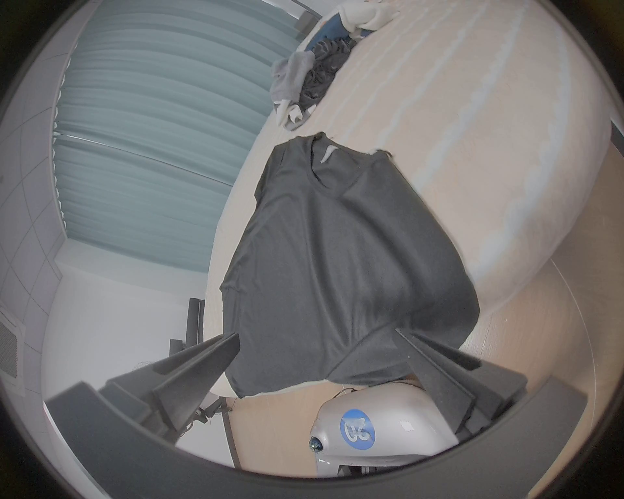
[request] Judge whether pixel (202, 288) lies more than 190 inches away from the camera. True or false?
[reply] False
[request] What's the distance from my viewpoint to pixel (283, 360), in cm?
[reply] The depth is 21.2 centimeters.
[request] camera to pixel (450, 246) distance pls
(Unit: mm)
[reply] I'd estimate 92 millimeters.
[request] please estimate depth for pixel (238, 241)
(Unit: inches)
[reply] I'd say 22.6 inches.
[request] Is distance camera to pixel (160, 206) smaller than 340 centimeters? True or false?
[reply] True
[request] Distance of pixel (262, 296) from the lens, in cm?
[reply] Estimated at 29.9 centimeters.
